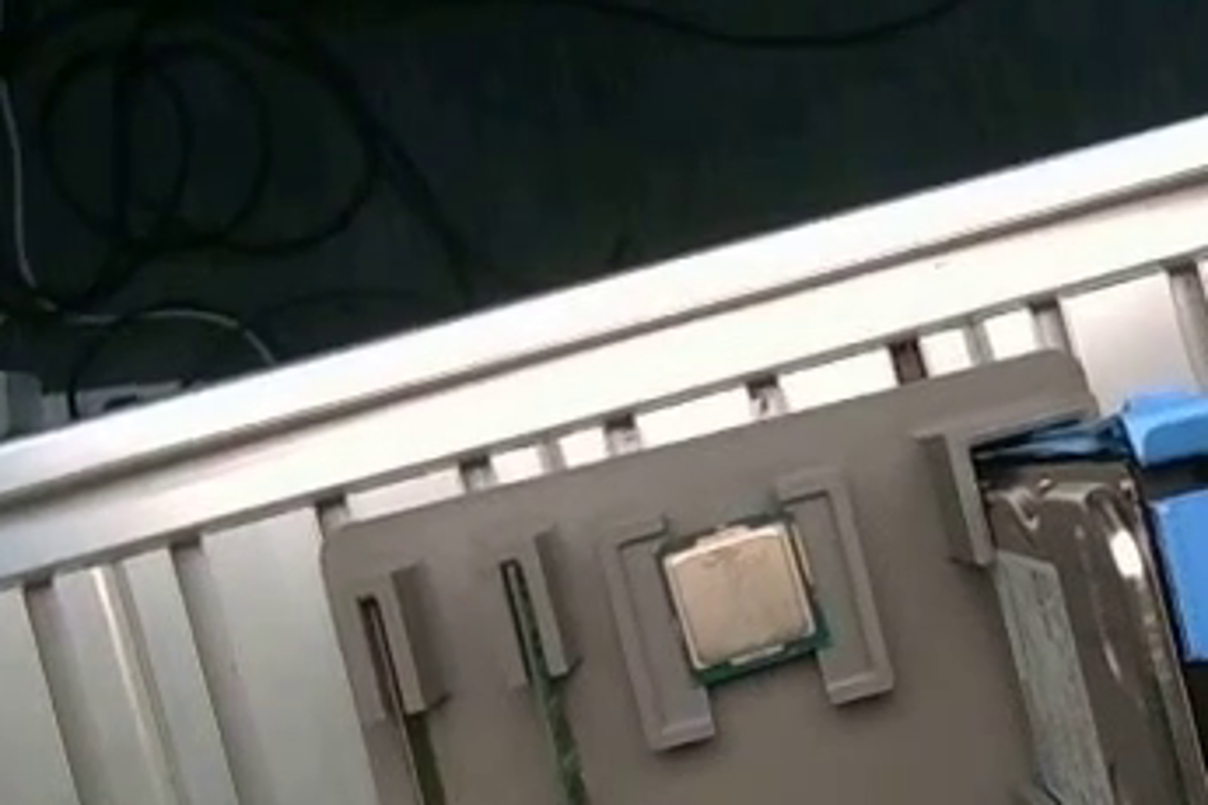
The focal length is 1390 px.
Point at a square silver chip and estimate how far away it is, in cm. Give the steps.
Pixel: (744, 600)
Edge pixels: (675, 615), (807, 577)
Apparent size = √((807 − 675)² + (615 − 577)²) = 137 px
True size ≈ 3.5 cm
Depth = focal length × true size / apparent size = 1390 × 3.5 / 137 = 35.5 cm
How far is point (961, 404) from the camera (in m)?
0.368
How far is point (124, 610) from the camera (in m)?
0.366
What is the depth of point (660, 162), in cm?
119.1
